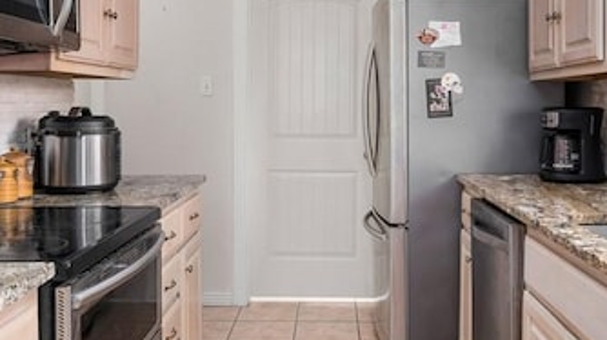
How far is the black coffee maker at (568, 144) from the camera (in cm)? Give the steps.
Edges: (572, 106), (572, 183)
True size: about 29.9 cm
Size in the image = 183 - 106 = 77 px
Focal length: about 600 px
Depth = focal length * true size / size in the image = 600 * 29.9 / 77 = 233.0 cm
